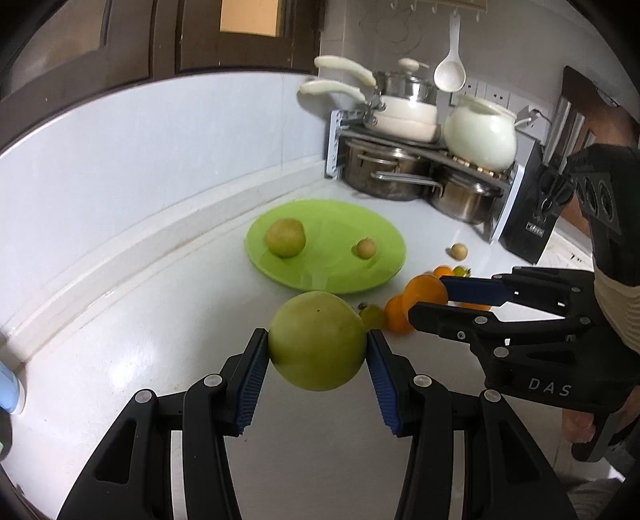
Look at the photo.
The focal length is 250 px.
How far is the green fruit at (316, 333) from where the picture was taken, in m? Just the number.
0.099
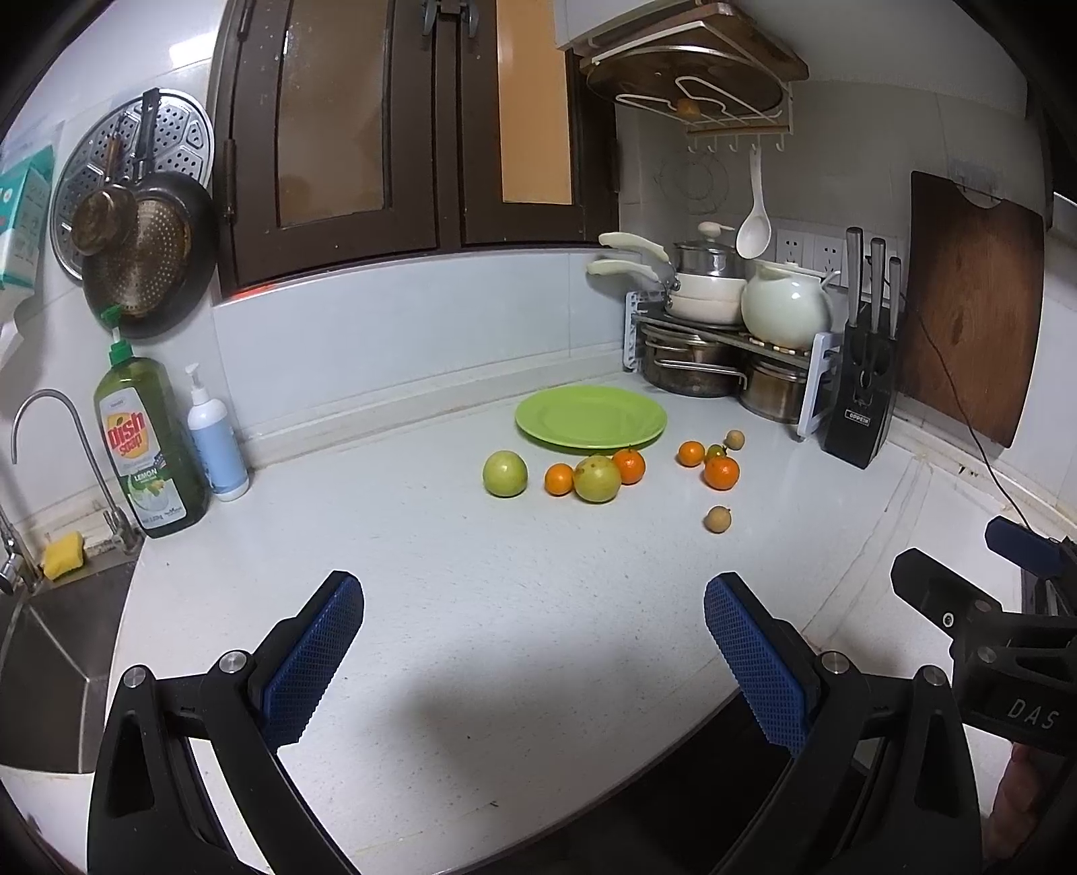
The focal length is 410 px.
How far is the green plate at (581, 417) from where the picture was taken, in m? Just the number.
0.627
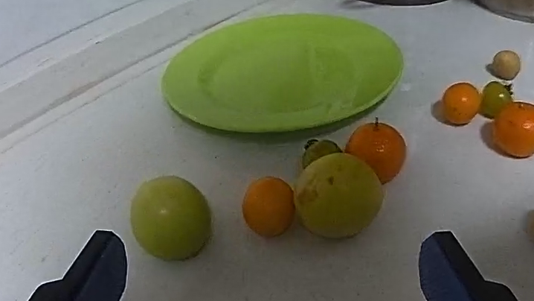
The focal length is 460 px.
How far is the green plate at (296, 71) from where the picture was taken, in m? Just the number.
0.437
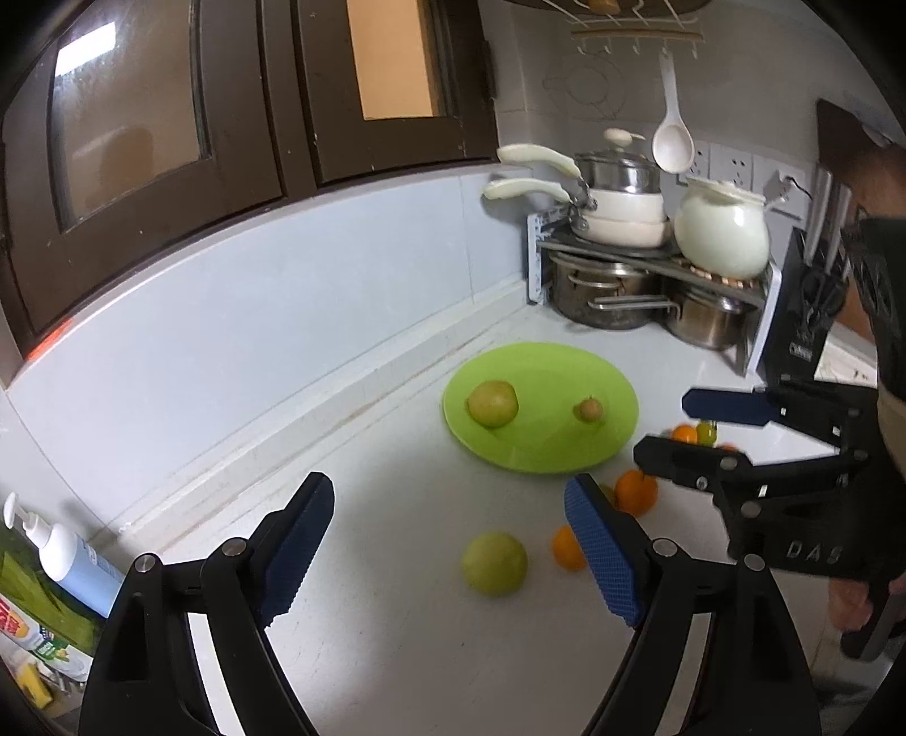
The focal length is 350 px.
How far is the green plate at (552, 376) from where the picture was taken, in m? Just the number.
0.434
